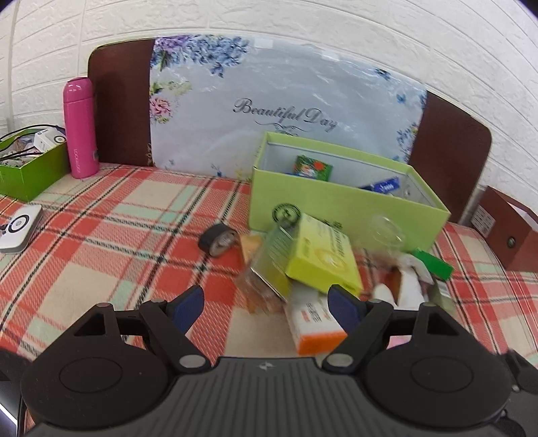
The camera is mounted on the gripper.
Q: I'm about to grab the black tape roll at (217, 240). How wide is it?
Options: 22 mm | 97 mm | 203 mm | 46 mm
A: 46 mm
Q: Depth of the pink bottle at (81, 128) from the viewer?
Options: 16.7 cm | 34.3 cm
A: 34.3 cm
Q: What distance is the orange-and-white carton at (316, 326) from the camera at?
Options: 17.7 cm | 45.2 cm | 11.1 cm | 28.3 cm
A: 17.7 cm
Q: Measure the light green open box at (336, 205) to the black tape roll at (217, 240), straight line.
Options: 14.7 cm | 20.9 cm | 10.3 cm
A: 14.7 cm
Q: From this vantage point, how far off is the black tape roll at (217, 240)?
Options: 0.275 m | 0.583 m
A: 0.275 m
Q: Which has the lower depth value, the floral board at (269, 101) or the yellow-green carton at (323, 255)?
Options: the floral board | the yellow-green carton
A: the yellow-green carton
